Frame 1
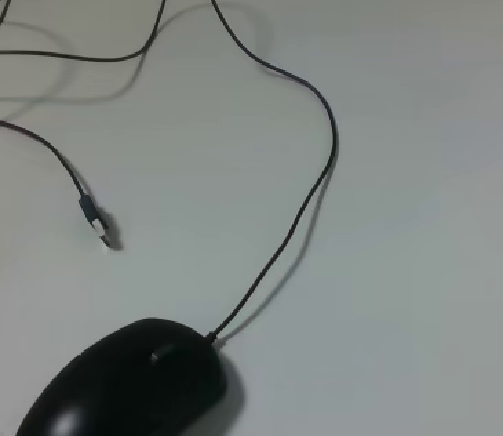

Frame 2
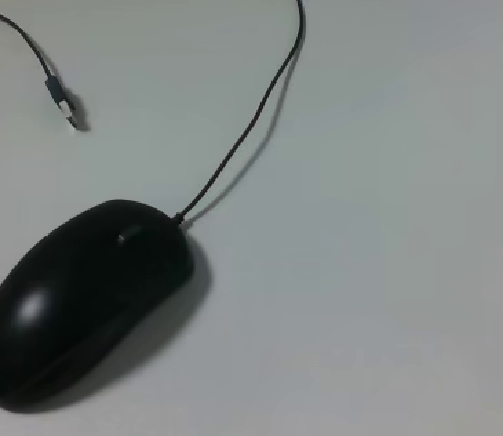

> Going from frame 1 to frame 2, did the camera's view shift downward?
yes
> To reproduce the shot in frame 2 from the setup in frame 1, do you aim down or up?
down
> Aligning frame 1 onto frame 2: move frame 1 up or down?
up
